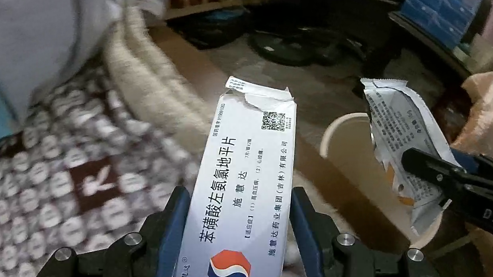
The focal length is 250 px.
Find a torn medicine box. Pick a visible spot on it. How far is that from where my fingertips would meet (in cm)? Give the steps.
Where the fingertips would meet: at (238, 199), depth ≈ 13.1 cm
Torn medicine box: at (242, 197), depth ≈ 11.0 cm
Forward = object depth − fingertip depth = 11.0 − 13.1 = -2.1 cm
Right of the fingertips ≈ 0.2 cm
Down from the fingertips ≈ -0.6 cm
Straight-line distance = √(forward² + right² + down²) = √((-2.1)² + 0.2² + (-0.6)²) = 2.2 cm
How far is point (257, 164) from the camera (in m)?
0.119
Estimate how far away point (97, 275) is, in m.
0.062
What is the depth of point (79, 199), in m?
0.193
